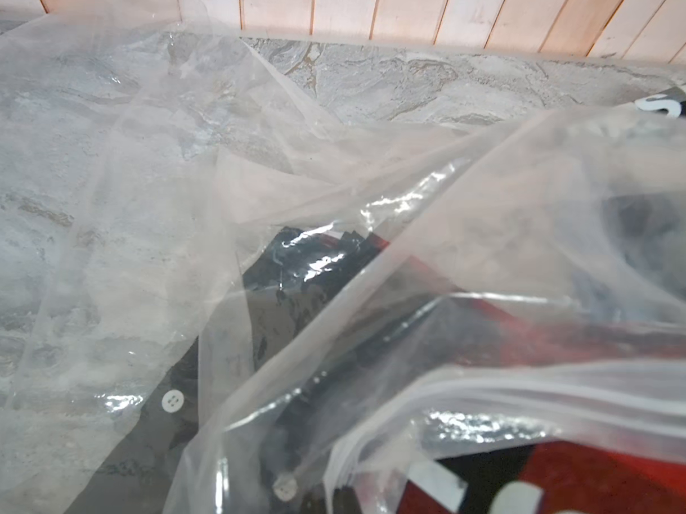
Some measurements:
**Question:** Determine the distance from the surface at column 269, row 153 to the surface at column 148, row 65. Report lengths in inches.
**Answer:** I'd say 5.8 inches.

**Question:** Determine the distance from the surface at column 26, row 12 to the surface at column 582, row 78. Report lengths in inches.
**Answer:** I'd say 22.6 inches.

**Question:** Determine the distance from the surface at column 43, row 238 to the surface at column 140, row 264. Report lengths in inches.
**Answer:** I'd say 2.8 inches.

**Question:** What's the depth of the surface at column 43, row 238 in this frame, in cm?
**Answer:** Maybe 26.4 centimeters.

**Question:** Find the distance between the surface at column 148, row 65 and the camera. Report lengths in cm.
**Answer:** It's about 35.9 centimeters away.

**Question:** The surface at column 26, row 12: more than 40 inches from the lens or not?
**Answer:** No

